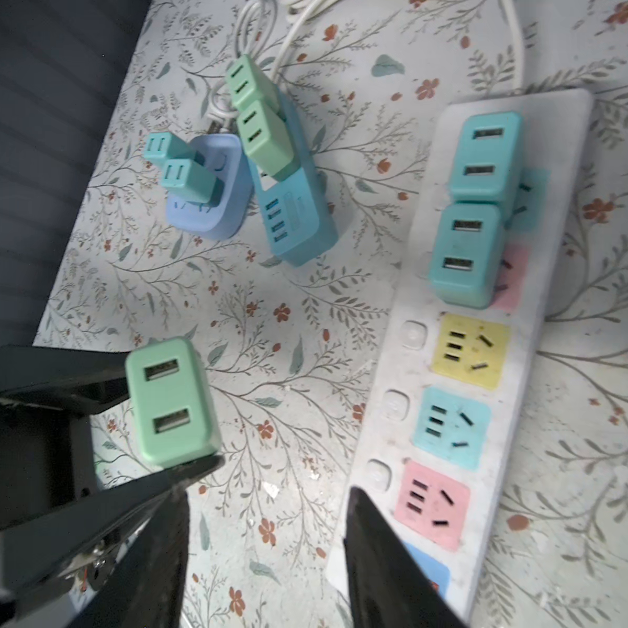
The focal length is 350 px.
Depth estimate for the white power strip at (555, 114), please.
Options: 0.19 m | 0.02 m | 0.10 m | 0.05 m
0.19 m
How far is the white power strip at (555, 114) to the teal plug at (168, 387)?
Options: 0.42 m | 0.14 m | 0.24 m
0.24 m
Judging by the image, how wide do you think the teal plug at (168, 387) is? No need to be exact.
0.03 m
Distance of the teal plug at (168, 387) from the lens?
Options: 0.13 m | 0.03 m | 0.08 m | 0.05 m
0.13 m
